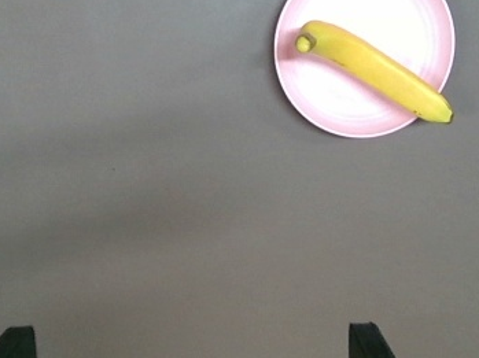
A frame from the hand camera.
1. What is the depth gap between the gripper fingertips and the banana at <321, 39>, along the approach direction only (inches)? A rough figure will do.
15 in or so.
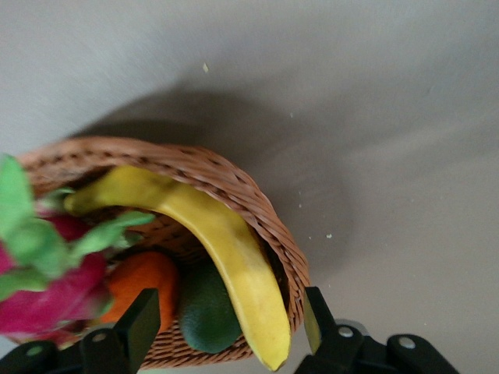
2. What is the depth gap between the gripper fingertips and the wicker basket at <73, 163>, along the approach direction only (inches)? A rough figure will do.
1 in or so.
